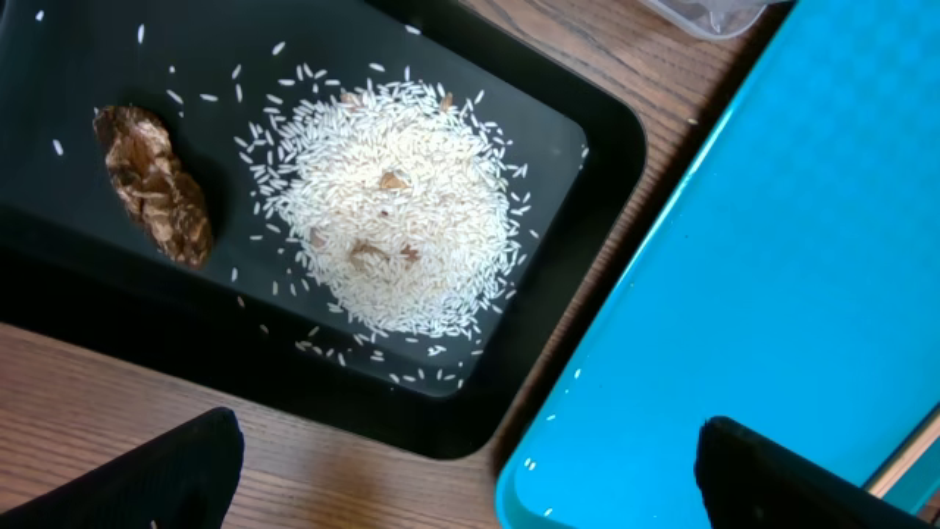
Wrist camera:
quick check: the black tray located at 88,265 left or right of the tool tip left
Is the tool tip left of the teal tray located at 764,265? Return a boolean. true
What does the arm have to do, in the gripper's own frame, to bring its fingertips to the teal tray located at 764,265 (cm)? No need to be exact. 17 to the right / 5 down / 18 forward
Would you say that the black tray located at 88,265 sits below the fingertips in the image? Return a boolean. false
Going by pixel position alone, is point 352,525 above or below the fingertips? below
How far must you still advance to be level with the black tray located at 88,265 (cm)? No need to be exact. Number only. 12
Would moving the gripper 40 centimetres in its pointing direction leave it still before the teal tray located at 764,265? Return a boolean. false
